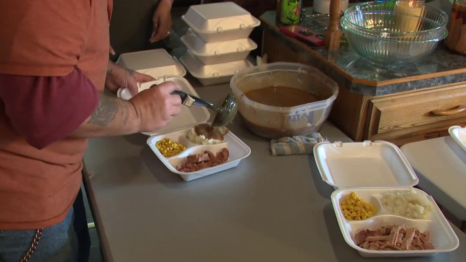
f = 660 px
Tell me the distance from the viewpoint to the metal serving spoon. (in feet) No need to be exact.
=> 5 feet
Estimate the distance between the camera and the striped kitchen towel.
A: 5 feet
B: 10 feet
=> A
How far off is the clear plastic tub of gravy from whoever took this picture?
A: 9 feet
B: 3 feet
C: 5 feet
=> C
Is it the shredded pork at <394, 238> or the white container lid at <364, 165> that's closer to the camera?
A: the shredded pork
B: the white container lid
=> A
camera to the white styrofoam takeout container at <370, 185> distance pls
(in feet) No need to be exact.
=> 5 feet
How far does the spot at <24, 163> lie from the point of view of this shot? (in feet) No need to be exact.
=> 4 feet
